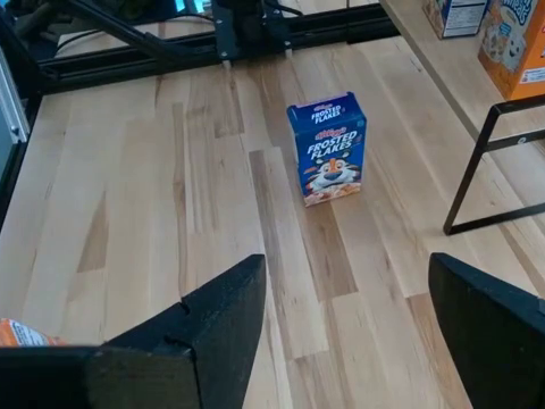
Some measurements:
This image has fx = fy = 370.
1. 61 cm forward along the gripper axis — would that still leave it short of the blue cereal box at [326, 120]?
no
